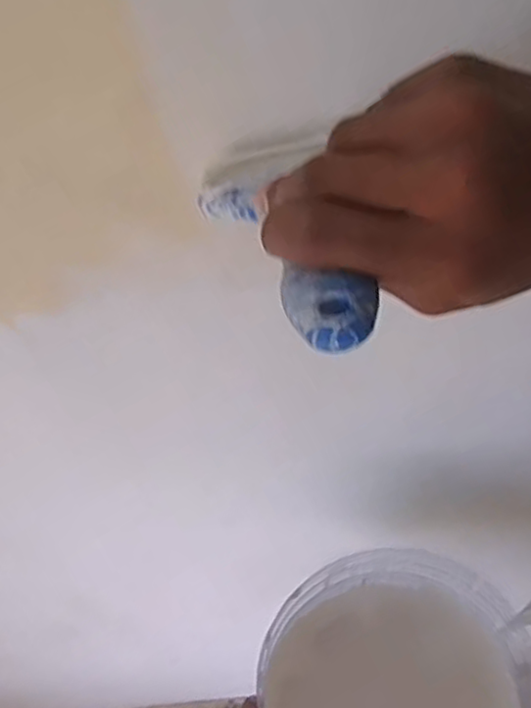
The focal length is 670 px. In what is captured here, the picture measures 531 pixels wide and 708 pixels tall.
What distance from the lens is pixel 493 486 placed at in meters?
0.972

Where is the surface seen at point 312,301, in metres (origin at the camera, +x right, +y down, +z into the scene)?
(0.016, -0.017, 0.220)

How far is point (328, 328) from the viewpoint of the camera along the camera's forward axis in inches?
8.26

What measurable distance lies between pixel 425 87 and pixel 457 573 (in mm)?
492

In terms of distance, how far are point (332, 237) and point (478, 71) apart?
78 millimetres

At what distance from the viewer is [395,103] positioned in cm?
24.6

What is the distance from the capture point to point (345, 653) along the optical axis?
72.3cm

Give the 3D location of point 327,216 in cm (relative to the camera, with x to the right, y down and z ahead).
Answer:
(2.2, -4.6, 23.0)

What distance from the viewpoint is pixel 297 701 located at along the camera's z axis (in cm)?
72.6

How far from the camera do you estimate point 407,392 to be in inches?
38.56

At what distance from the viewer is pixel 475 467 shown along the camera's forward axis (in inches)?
38.41

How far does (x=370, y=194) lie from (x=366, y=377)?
0.802 m

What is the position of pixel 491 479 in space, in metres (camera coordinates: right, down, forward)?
(0.340, 0.186, 0.968)

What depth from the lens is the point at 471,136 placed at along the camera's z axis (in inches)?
8.73

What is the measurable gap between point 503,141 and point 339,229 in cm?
6.2

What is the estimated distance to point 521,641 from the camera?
59.1 cm
